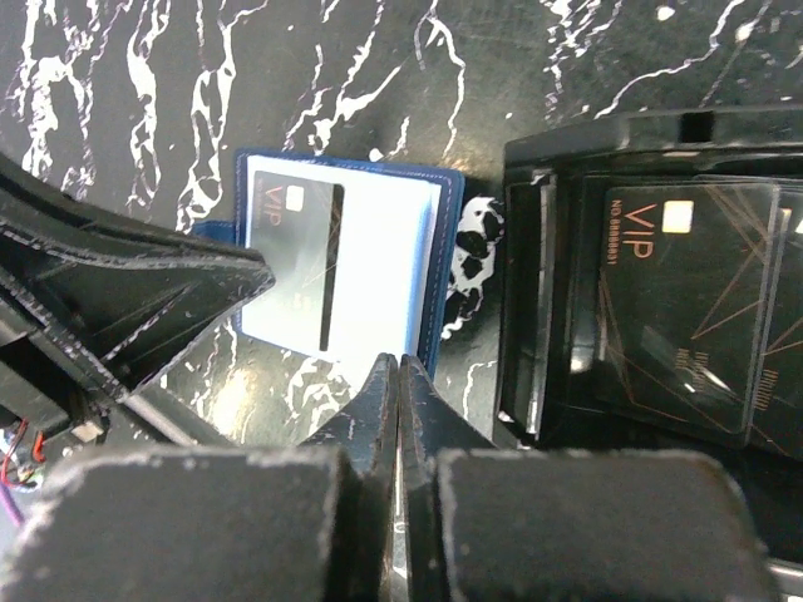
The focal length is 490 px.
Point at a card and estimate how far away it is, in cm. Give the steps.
Location: (690, 250)
Endpoints: (677, 429), (695, 185)
Apparent span = sqrt((695 - 677)**2 + (429 - 185)**2) = 245 px
True span ~ 8.9 cm
Depth = focal length * true span / apparent span = 490 * 8.9 / 245 = 17.8 cm
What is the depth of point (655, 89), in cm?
18.1
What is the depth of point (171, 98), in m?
0.27
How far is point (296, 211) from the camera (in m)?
0.24
